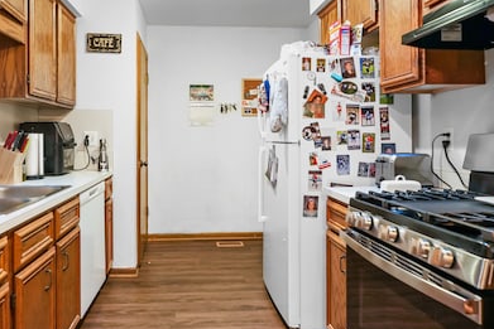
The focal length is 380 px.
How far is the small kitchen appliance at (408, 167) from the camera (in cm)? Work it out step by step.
Edges: (375, 167), (431, 169)
Physical size ≈ 29.6 cm
Apparent size = √((431 − 375)² + (169 − 167)²) = 56 px
Distance from the camera = focal length × physical size ÷ apparent size = 380 × 29.6 ÷ 56 = 200.9 cm
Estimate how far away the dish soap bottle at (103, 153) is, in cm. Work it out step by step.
Edges: (101, 138), (103, 171)
Physical size ≈ 26.8 cm
Apparent size = √((103 − 101)² + (171 − 138)²) = 33 px
Distance from the camera = focal length × physical size ÷ apparent size = 380 × 26.8 ÷ 33 = 308.6 cm
